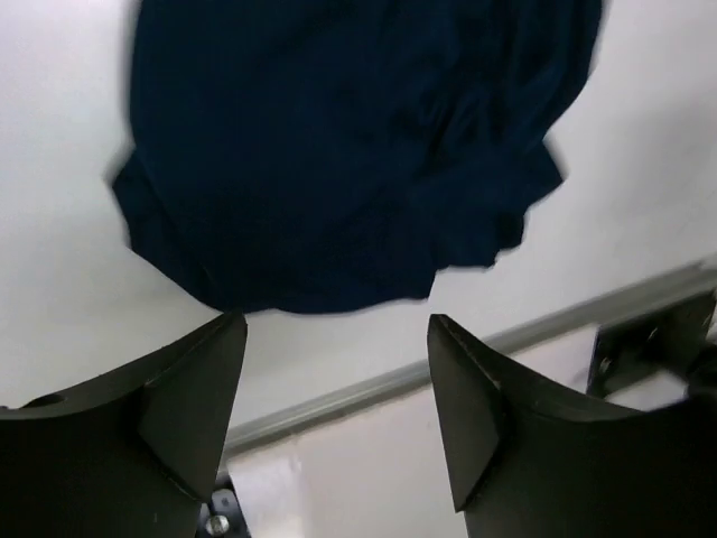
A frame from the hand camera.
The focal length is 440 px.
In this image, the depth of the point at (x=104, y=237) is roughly 278 millimetres.
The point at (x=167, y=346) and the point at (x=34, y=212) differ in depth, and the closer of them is the point at (x=167, y=346).
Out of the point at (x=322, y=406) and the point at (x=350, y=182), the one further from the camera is the point at (x=322, y=406).
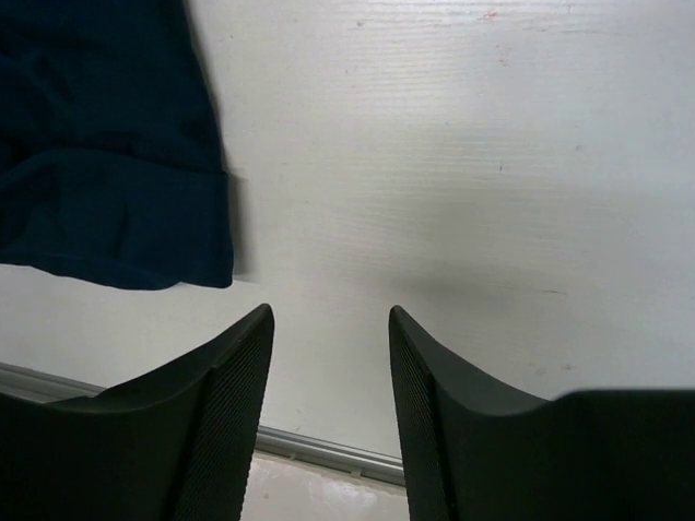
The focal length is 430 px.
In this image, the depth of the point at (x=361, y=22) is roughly 213 millimetres.
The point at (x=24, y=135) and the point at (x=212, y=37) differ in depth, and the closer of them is the point at (x=212, y=37).
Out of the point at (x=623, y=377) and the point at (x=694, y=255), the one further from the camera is the point at (x=623, y=377).
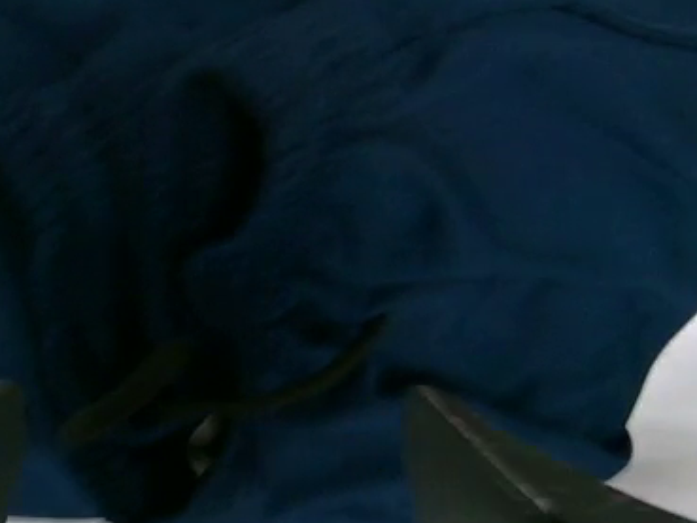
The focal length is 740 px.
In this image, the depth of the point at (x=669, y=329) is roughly 332 millimetres.
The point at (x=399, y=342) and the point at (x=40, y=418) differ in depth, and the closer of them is the point at (x=40, y=418).
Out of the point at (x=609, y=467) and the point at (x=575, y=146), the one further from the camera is the point at (x=609, y=467).
